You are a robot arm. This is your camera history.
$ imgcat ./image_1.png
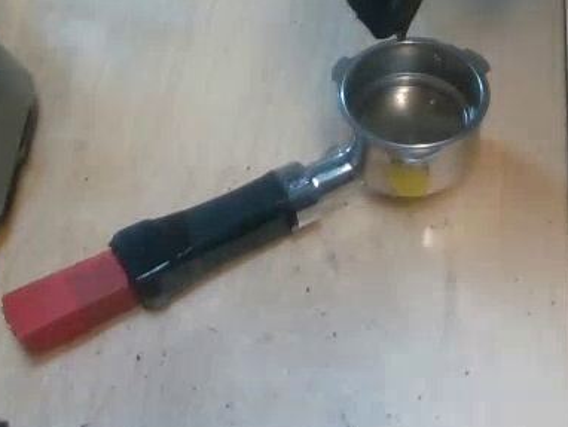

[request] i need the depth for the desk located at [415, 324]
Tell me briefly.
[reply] Around 13.8 inches.
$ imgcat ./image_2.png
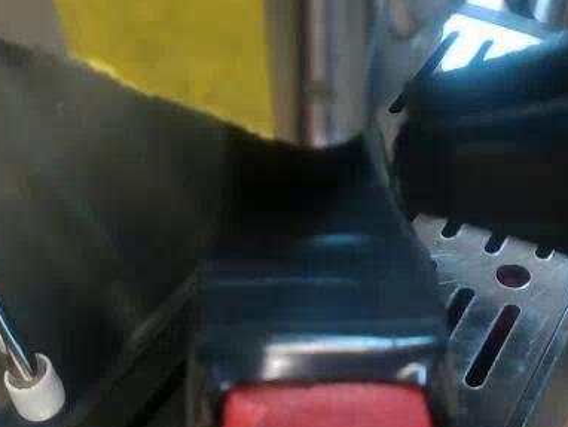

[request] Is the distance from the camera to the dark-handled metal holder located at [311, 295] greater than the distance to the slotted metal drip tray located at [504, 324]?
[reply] No
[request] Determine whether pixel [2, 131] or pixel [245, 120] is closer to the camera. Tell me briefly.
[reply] Pixel [245, 120] is closer to the camera.
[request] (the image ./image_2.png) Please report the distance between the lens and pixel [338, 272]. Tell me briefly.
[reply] Its depth is about 3.7 inches.
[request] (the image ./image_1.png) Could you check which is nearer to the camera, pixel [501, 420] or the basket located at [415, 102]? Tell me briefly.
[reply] Pixel [501, 420] is nearer the lens.
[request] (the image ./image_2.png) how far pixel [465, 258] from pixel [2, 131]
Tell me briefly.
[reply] ~6.7 inches
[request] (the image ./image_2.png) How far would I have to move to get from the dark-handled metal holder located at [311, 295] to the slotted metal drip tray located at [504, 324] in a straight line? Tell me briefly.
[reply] It comes to 8.4 inches.
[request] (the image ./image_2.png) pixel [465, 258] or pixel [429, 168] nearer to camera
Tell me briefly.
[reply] Pixel [429, 168], I think.
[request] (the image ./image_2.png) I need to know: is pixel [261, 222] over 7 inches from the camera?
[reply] No
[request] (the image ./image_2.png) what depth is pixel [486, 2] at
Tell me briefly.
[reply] Estimated at 18.8 inches.
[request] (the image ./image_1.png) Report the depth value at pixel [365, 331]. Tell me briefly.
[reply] Somewhere near 13.8 inches.
